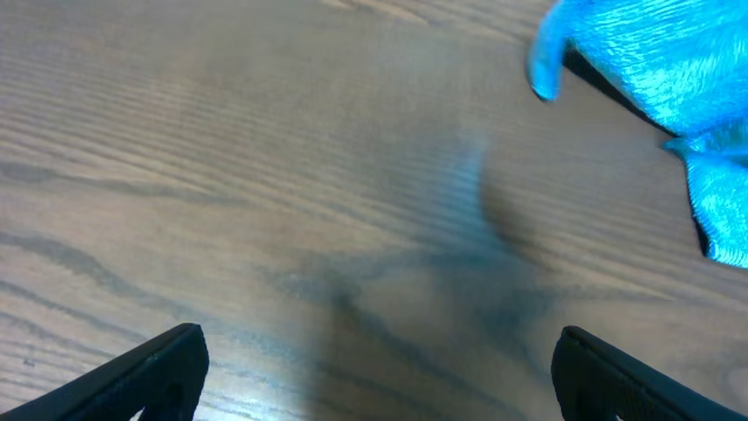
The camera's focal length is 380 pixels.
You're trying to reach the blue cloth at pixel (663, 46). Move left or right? right
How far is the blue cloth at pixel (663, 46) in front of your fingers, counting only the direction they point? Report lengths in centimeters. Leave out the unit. 18.8
